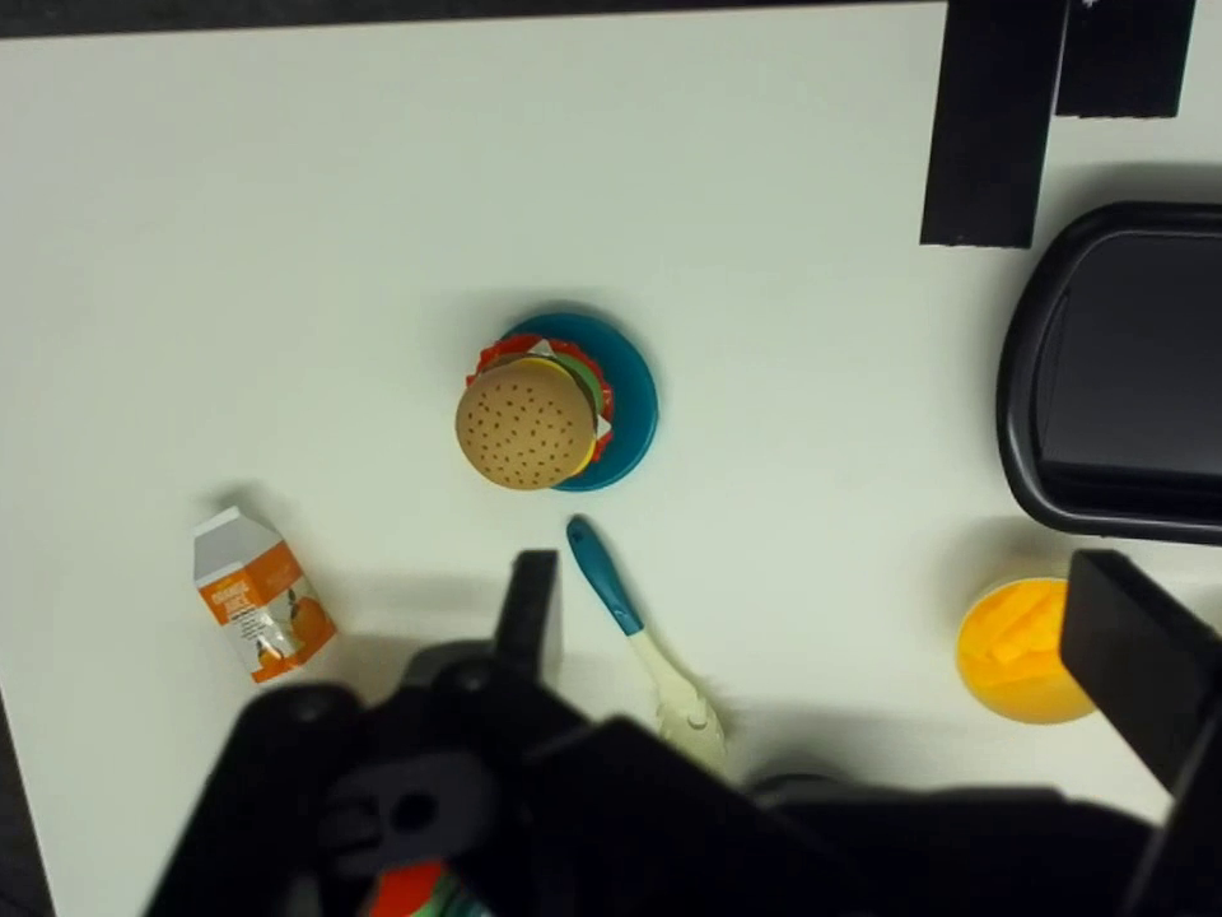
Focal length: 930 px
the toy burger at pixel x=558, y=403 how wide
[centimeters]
About 10.3 cm.
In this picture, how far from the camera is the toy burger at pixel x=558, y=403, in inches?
About 17.8 in.
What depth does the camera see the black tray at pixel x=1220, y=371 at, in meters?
0.437 m.
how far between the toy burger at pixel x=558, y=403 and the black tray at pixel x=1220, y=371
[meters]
Roughly 0.311 m.
